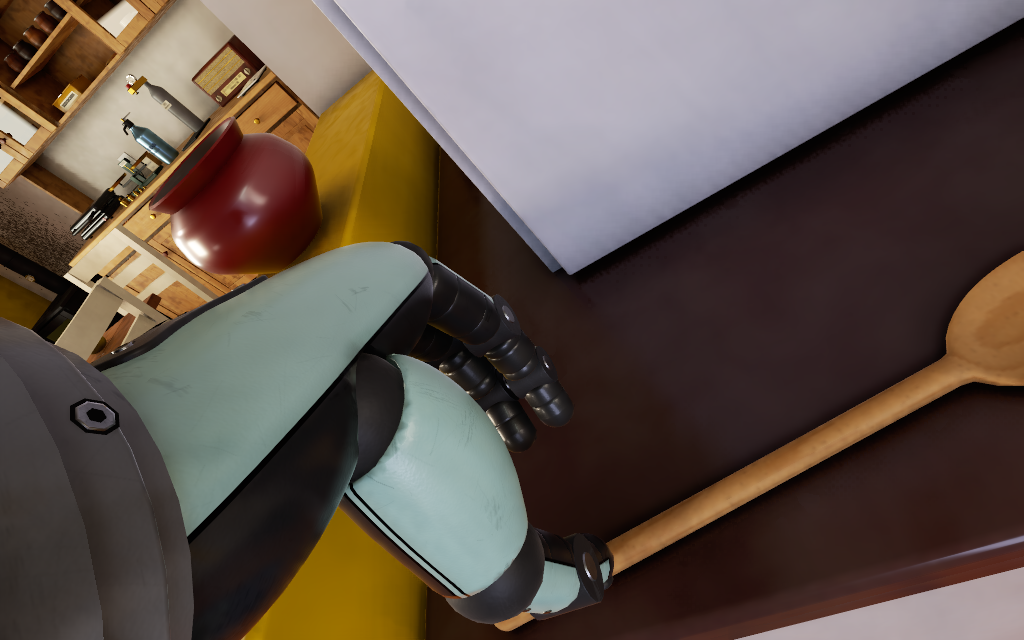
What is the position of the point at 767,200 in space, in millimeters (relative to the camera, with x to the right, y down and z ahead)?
(143, -67, 301)

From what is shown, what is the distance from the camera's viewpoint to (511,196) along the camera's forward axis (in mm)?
309

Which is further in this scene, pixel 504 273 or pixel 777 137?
pixel 504 273

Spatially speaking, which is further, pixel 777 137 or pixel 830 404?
pixel 777 137

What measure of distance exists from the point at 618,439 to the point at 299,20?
0.616 m

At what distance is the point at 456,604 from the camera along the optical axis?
10.6cm

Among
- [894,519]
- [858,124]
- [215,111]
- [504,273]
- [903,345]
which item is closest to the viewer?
[894,519]

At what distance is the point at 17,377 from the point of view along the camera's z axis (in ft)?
0.142

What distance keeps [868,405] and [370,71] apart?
65.0 centimetres

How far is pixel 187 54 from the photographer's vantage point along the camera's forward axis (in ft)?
10.214

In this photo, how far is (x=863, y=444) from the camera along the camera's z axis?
0.678 ft

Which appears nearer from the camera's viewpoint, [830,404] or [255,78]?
[830,404]

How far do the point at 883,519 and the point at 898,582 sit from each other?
0.066ft

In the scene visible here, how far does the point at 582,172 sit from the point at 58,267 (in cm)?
512.0

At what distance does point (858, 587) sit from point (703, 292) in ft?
0.497

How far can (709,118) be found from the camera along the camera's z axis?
0.937ft

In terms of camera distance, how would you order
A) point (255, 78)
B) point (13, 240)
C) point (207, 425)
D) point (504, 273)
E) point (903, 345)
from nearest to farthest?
1. point (207, 425)
2. point (903, 345)
3. point (504, 273)
4. point (255, 78)
5. point (13, 240)

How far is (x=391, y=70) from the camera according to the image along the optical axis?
0.902 ft

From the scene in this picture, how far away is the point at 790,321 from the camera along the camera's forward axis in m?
0.253

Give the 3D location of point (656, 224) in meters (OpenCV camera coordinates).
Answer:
(0.089, -0.059, 0.331)

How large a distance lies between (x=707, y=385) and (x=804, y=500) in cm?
6.7

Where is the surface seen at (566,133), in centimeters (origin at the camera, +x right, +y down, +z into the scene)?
(2.9, -9.8, 28.5)

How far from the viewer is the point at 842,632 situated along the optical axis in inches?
13.20
